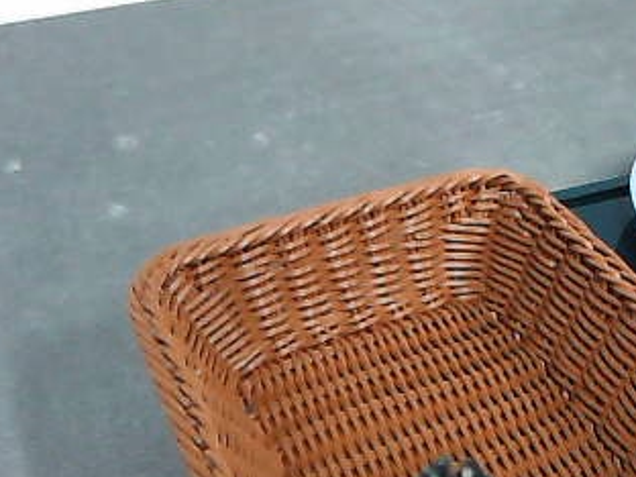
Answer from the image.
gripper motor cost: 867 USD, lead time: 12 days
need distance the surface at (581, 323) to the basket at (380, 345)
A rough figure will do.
Approximately 9 centimetres.
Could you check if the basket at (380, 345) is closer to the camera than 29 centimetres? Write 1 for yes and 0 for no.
0
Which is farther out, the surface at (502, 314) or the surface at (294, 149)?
The surface at (294, 149) is farther.
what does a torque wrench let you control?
how tightly a fastener is turned
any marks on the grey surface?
Yes, there are a few faint whitish spots on it, toward the left and upper middle.
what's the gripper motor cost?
867 USD
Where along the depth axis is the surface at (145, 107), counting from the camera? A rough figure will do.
63 centimetres.
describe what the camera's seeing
An empty-looking orange-brown woven basket sits on a grey surface, with part of a dark object at the right edge.
